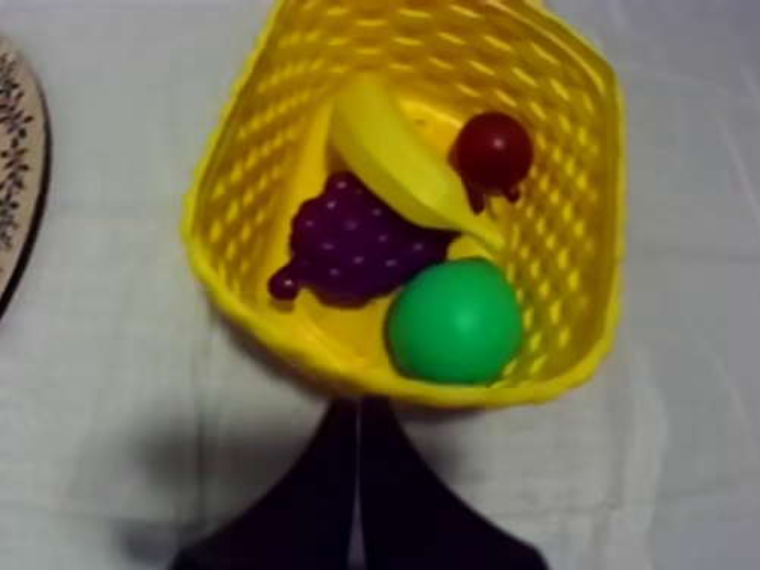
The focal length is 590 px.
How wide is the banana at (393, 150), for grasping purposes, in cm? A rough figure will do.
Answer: 3
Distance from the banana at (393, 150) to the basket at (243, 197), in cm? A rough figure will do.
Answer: 7
